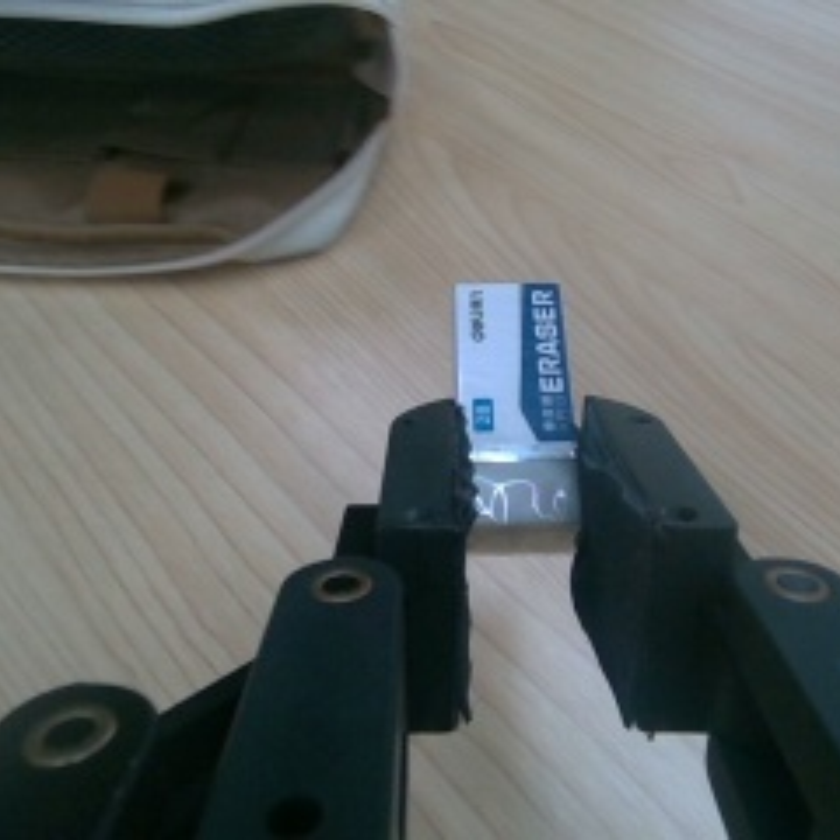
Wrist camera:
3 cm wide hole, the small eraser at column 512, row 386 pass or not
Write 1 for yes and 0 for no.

1

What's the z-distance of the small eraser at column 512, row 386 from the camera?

98 mm

